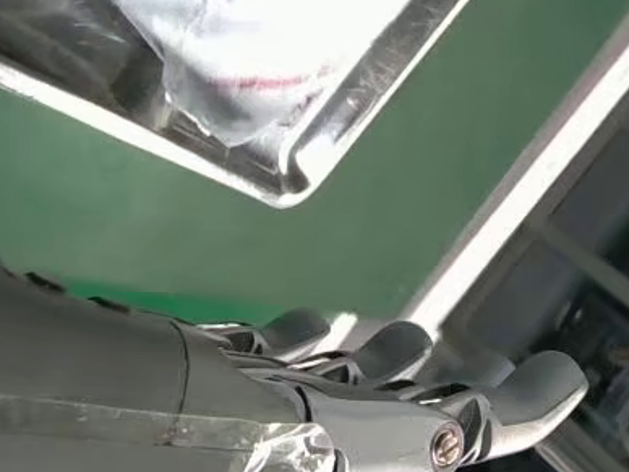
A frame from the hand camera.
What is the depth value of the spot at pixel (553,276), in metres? roughly 2.52 m
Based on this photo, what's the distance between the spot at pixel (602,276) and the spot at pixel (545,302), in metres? roughly 0.24 m
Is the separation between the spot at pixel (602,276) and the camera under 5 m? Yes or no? yes
